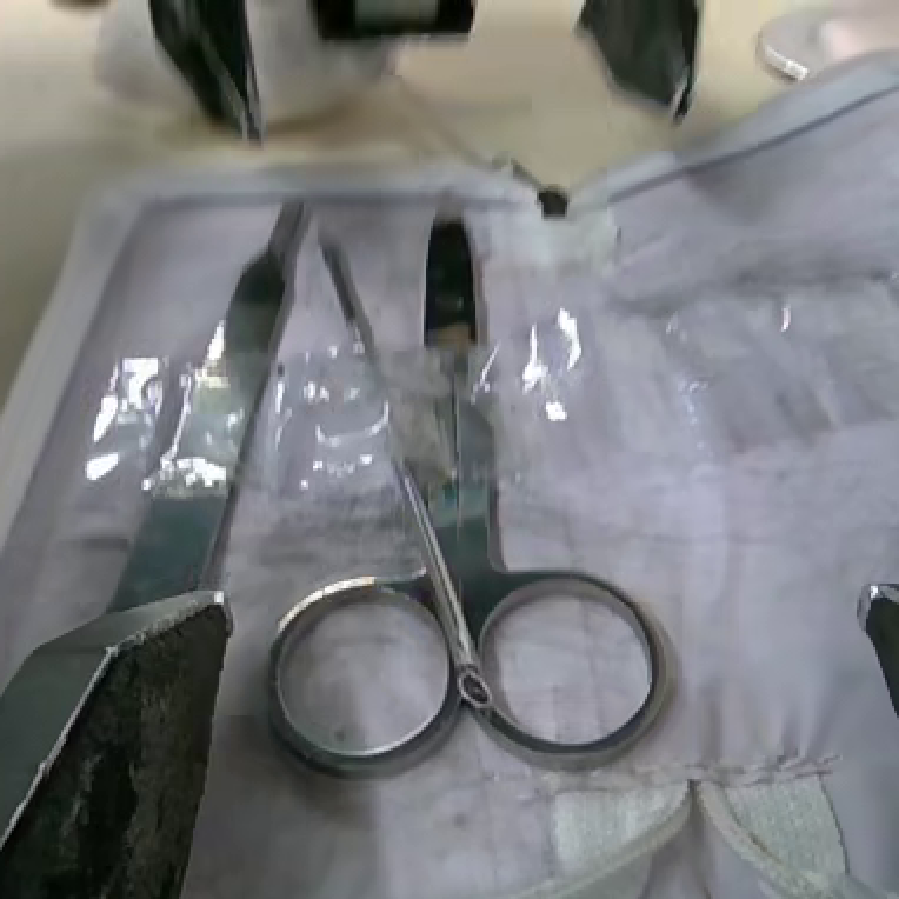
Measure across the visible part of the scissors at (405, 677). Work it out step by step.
True span ~ 3.6 cm
Opposite edges: (304, 763), (535, 570)
Apparent span = sqrt((535 - 304)**2 + (763 - 570)**2) = 301 px
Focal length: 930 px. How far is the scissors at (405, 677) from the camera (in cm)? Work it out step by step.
Depth = focal length * true span / apparent span = 930 * 3.6 / 301 = 11.1 cm
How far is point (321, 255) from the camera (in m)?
0.17
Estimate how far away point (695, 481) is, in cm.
12.3
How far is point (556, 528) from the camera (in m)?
0.12
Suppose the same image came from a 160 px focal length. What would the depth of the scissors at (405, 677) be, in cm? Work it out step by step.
Depth = focal length * true span / apparent span = 160 * 3.6 / 301 = 1.9 cm
